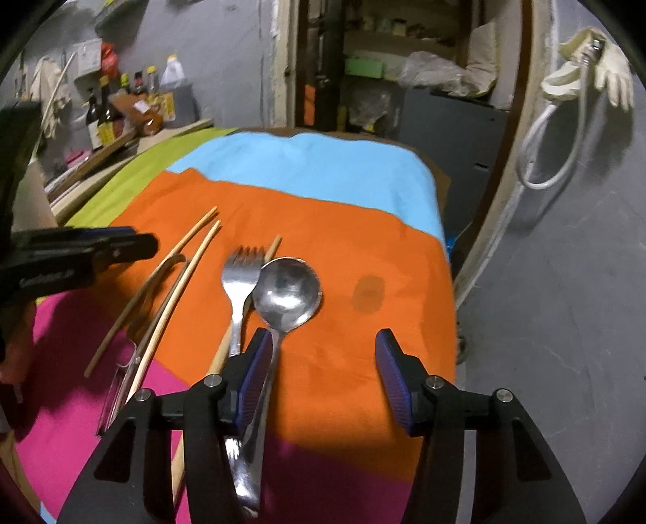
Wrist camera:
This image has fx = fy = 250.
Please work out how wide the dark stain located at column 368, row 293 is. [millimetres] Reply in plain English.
Edge to edge, the dark stain located at column 368, row 293 spans 20 mm.
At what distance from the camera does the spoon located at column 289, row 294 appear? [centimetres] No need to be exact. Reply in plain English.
The camera sees the spoon located at column 289, row 294 at a depth of 15 cm.
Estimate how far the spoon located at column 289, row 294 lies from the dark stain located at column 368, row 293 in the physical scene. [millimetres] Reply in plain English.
The real-world distance between the dark stain located at column 368, row 293 and the spoon located at column 289, row 294 is approximately 52 mm.
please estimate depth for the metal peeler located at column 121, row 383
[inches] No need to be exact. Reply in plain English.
Relative to the camera, the metal peeler located at column 121, row 383 sits at a depth of 4 in.
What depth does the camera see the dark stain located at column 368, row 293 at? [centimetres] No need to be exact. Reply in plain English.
The dark stain located at column 368, row 293 is at a depth of 16 cm.
